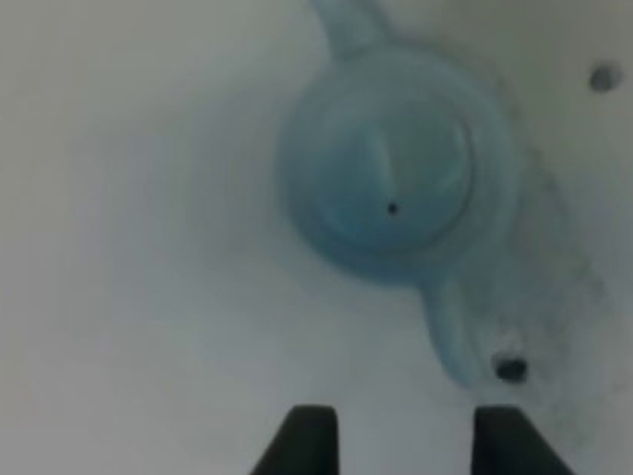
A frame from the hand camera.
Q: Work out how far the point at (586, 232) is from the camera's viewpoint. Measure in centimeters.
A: 30.2 cm
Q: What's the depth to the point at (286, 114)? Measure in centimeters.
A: 32.0 cm
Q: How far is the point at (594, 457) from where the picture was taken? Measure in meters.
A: 0.307 m
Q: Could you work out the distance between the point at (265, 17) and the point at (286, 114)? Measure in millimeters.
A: 34 mm
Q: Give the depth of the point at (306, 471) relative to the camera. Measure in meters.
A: 0.108 m
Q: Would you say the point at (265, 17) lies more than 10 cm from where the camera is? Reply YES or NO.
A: YES
